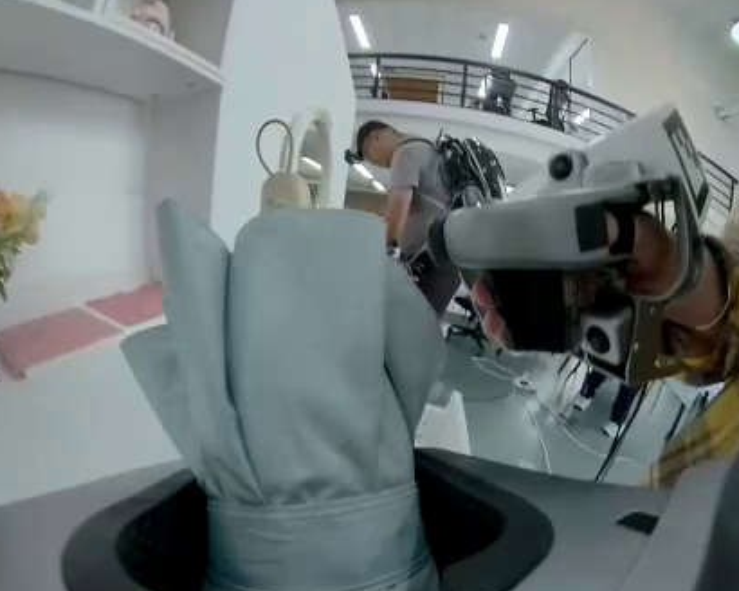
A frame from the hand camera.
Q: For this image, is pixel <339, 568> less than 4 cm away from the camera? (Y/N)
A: N
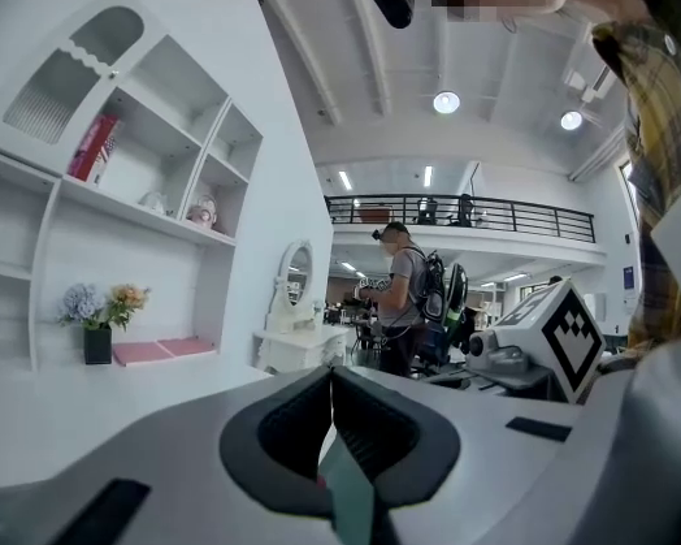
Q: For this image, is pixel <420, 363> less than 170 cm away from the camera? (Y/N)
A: N
